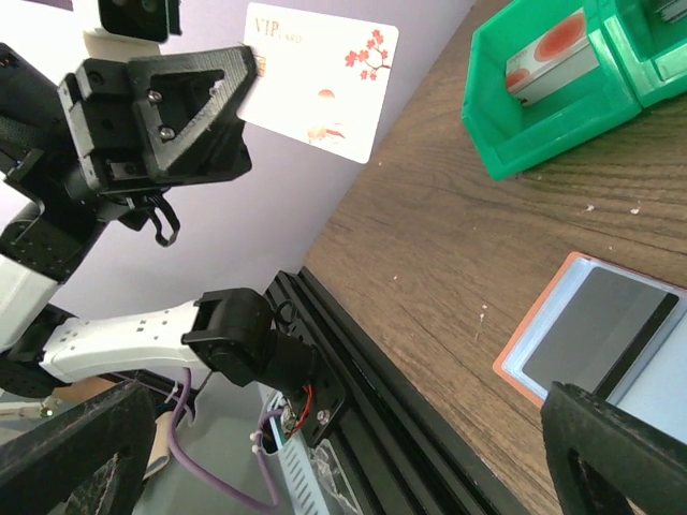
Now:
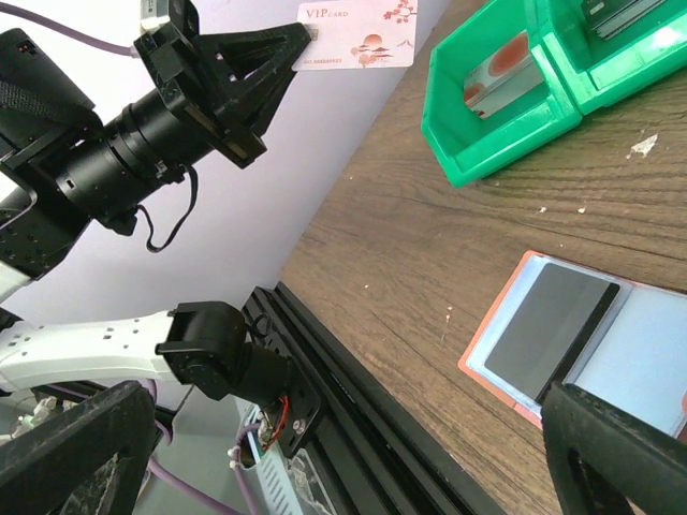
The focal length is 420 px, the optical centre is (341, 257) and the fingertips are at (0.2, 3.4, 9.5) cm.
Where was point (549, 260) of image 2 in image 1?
[596, 263]
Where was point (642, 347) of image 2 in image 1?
out of view
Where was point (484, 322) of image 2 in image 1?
[523, 324]
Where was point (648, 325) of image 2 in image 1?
out of view
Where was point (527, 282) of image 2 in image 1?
[572, 286]
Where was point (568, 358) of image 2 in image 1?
[616, 371]
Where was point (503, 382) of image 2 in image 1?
[542, 389]
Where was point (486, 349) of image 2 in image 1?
[524, 353]
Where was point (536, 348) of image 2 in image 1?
[580, 356]
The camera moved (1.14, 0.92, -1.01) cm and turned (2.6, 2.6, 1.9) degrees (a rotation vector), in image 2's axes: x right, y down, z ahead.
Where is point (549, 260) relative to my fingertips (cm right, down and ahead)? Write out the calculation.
Same point in image 1: (596, 263)
Lens distortion: small, but the shift is too small to rely on once the turn is undone
Estimated depth ≈ 29.2 cm
Right of the camera = (x - centre x) × depth / focal length = (549 - 341) × 29.2 / 420 = 14.5 cm
Down from the camera = (y - centre y) × depth / focal length = (260 - 257) × 29.2 / 420 = 0.2 cm
From the fingertips = (right, down, depth) - fingertips = (14.5, 0.2, 29.2) - (0.2, 3.4, 9.5) = (14.3, -3.2, 19.7) cm
Between the fingers? no
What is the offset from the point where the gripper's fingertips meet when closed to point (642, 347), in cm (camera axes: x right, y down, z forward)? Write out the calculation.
Same point in image 1: out of view, so can't triangulate
Estimated depth ≈ 22.1 cm
Right of the camera ≈ 16.1 cm
Down from the camera ≈ 4.8 cm
From the fingertips = (right, down, depth) - fingertips = (16.1, 4.8, 22.1) - (0.2, 3.4, 9.5) = (15.9, 1.4, 12.6) cm
Between the fingers? no
